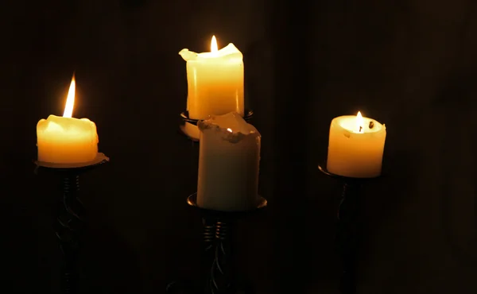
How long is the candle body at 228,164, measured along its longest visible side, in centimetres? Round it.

10

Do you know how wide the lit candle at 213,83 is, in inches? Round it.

3

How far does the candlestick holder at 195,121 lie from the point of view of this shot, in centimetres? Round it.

107

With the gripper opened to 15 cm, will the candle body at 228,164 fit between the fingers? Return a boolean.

true

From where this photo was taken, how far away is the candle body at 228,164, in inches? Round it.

37

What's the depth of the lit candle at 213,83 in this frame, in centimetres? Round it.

106

